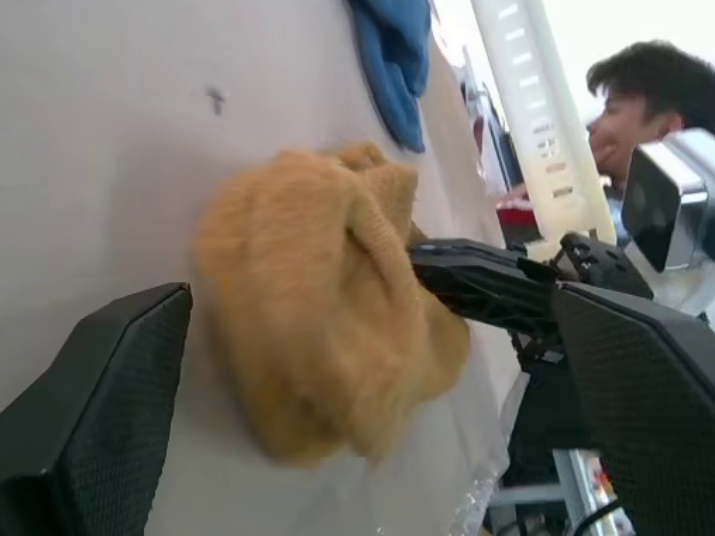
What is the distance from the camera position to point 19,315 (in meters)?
0.072

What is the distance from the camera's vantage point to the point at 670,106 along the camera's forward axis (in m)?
0.912

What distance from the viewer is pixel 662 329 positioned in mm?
75

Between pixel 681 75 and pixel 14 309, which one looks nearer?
pixel 14 309

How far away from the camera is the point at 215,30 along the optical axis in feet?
0.485

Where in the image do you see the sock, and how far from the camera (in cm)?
(322,296), 10.5 cm

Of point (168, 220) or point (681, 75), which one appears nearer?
point (168, 220)

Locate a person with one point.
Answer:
(652, 98)

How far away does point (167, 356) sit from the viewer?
0.087 metres

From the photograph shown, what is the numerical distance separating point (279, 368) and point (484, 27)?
15.40 inches

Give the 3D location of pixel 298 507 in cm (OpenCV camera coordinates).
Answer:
(-1.3, 5.4, 12.4)

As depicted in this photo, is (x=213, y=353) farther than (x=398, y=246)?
No

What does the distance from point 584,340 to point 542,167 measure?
1.158 feet

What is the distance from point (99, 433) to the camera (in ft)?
0.204

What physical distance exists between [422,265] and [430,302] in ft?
0.061

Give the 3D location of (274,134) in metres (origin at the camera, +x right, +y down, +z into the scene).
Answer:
(-0.025, -0.040, 0.165)

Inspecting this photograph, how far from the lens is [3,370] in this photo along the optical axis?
6.8cm

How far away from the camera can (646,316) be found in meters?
0.078

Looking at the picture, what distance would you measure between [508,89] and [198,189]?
35.8 cm
